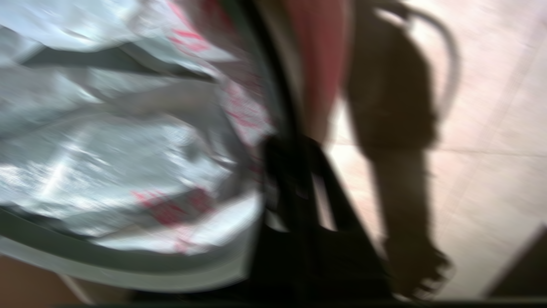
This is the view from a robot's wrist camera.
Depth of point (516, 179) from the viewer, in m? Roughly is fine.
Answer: 0.45 m.
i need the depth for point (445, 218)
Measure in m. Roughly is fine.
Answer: 0.52 m.
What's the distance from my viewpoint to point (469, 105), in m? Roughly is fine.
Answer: 0.39 m.
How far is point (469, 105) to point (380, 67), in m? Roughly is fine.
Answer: 0.14 m.
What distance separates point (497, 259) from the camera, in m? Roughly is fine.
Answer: 0.57 m.
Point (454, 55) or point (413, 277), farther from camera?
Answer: Point (413, 277).
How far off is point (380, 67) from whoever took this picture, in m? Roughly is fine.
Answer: 0.38 m.
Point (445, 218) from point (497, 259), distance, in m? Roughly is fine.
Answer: 0.18 m.
